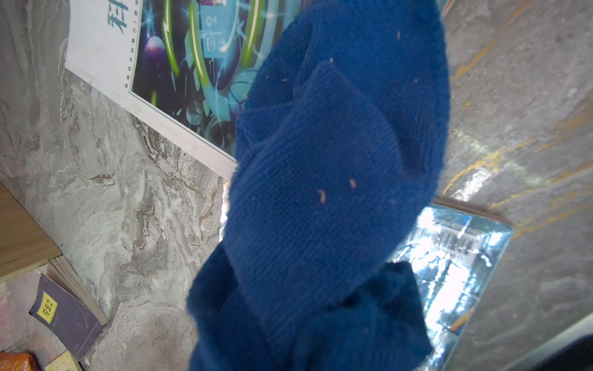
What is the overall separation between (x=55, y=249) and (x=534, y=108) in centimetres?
59.3

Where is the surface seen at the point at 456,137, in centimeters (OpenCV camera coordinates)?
(9.4, -2.5, 12.1)

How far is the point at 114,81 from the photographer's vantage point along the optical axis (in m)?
0.212

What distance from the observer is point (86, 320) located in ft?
1.104

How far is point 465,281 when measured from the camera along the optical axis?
133 millimetres

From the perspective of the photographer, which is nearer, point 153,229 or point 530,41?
point 530,41

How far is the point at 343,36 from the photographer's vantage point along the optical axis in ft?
0.313

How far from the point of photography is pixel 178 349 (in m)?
0.270

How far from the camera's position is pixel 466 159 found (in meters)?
0.121

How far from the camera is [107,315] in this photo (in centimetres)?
33.1

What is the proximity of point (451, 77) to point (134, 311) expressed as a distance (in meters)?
0.429

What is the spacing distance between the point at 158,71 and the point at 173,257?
18.1 centimetres

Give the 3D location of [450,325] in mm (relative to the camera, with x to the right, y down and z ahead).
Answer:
(106, 91, 142)

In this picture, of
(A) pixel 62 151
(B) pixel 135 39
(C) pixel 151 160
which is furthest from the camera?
(A) pixel 62 151

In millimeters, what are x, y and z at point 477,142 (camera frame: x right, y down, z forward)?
(103, -21, 118)

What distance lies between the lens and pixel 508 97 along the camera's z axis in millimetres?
110

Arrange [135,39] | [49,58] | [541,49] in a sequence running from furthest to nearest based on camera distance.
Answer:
[49,58] → [135,39] → [541,49]

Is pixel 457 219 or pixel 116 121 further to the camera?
pixel 116 121

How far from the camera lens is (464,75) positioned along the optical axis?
0.375 feet

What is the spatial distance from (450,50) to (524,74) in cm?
3.6

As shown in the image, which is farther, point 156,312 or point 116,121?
point 156,312

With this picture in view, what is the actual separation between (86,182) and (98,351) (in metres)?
0.306

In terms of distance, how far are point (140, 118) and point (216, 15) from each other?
0.447ft
